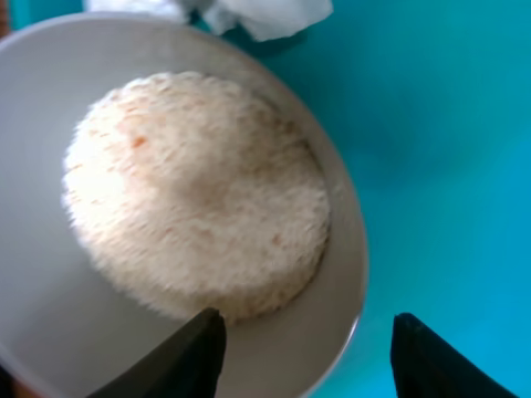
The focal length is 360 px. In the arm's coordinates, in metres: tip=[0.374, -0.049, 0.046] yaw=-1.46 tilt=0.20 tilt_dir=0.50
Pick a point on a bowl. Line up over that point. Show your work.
Bowl: pixel (9, 97)
Where the gripper would land: (316, 249)
Gap right in the image ≈ -0.087 m
Gap up in the image ≈ 0.058 m
Image right, in the arm's axes = (cos(yaw), sin(yaw)) = (cos(-1.46), sin(-1.46)) = (0.111, -0.994)
Image up, in the arm's axes = (-sin(yaw), cos(yaw)) = (0.994, 0.111)
Move = gap right × image right + gap up × image up = -0.087 × (0.111, -0.994) + 0.058 × (0.994, 0.111) = (0.048, 0.093) m
Target = tip + move = (0.374, -0.049) + (0.048, 0.093) = (0.422, 0.044) m
Length of the move = √(0.048² + 0.093²) = 0.105 m
Lined up before moving (within 0.02 m)? 0.105 ≥ 0.02, so no
